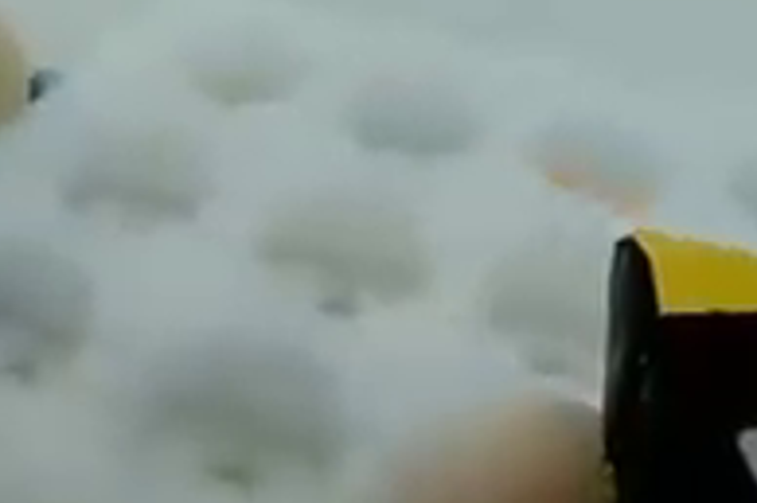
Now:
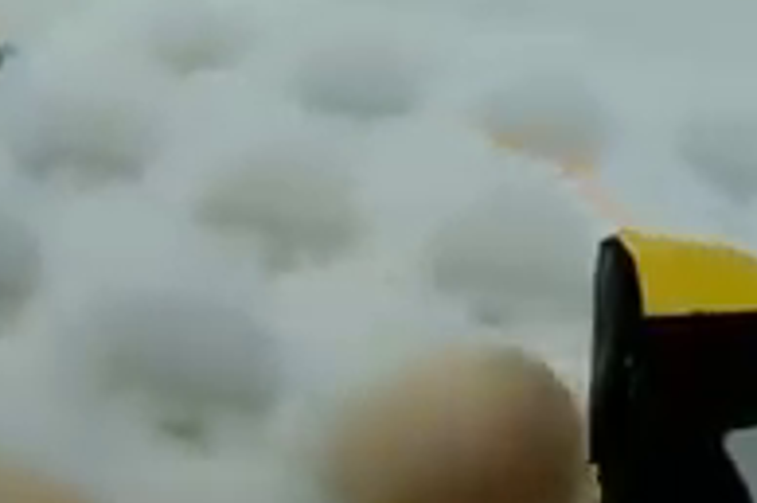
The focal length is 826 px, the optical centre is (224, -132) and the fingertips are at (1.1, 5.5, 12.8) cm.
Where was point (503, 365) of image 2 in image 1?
[561, 411]
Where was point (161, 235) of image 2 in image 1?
[218, 277]
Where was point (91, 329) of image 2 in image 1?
[146, 373]
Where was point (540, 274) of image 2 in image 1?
[593, 318]
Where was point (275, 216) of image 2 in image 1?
[333, 257]
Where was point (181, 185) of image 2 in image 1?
[237, 224]
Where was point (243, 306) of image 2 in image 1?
[304, 350]
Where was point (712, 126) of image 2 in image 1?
out of view
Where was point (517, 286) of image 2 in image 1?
[572, 330]
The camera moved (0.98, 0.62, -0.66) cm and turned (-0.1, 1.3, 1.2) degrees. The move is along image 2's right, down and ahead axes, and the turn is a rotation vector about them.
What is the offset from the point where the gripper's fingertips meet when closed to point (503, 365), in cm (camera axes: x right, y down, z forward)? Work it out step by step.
In image 1: (561, 411)
Lens distortion: too large to triangulate
Depth ≈ 11.1 cm
Right of the camera ≈ 4.5 cm
Down from the camera ≈ 8.1 cm
From the fingertips = (right, down, depth) - fingertips = (4.5, 8.1, 11.1) - (1.1, 5.5, 12.8) = (3.4, 2.6, -1.7) cm
If I closed now, would that point be between the fingertips? no
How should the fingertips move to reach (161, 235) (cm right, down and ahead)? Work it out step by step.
In image 1: (218, 277)
Lens distortion: too large to triangulate
Depth ≈ 16.8 cm
Right of the camera ≈ -1.4 cm
Down from the camera ≈ 8.1 cm
From the fingertips = (right, down, depth) - fingertips = (-1.4, 8.1, 16.8) - (1.1, 5.5, 12.8) = (-2.5, 2.6, 4.0) cm
If I closed now, would that point be between the fingertips? no
